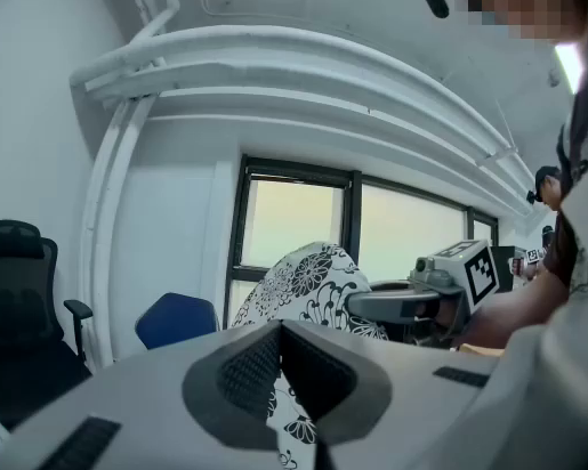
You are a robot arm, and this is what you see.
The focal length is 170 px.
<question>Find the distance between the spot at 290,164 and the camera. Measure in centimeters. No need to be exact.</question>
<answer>125</answer>
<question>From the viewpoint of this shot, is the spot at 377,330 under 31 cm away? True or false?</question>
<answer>true</answer>
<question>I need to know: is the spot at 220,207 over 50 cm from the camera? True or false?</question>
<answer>true</answer>
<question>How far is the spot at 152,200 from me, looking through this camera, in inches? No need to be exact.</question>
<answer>34</answer>
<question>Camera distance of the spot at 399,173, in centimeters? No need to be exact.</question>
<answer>122</answer>
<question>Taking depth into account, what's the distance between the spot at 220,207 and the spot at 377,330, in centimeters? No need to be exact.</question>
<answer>94</answer>
